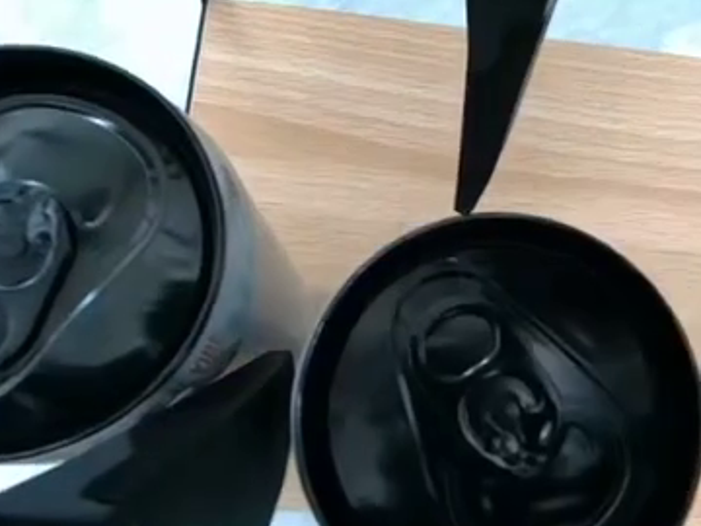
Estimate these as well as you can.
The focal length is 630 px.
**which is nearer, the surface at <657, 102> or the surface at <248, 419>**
Going with the surface at <248, 419>.

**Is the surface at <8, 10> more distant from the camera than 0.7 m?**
nope

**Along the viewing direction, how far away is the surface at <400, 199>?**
That's 0.247 m.

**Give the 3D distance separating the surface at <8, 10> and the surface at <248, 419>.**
Best guess: 0.312 m.

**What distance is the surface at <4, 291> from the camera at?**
Estimated at 0.085 m.

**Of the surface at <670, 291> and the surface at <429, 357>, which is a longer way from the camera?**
The surface at <670, 291> is the farther one.

